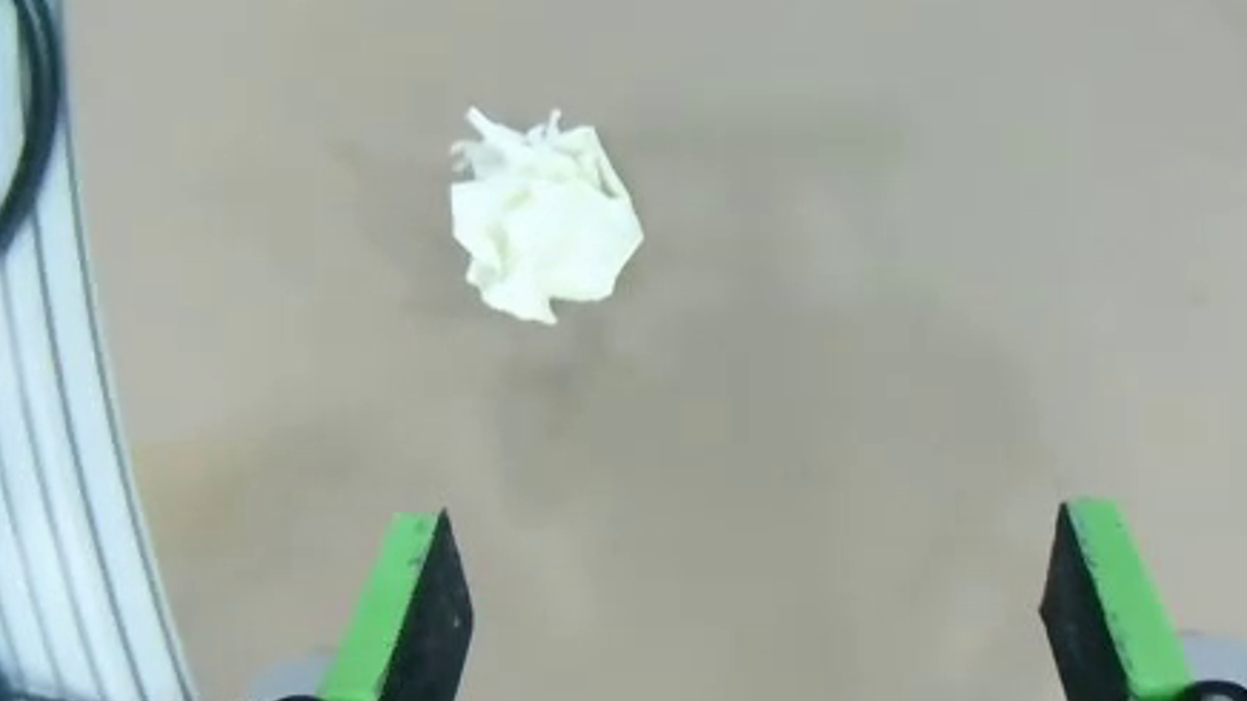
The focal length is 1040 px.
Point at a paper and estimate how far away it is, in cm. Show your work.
Pixel: (547, 221)
Edge pixels: (453, 216), (636, 216)
Size in the image = 636 − 453 = 183 px
Real size ≈ 5.7 cm
Depth = focal length × real size ÷ size in the image = 1040 × 5.7 ÷ 183 = 32.4 cm
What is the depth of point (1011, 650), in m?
0.319
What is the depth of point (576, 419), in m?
0.317
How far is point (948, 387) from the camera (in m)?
0.321
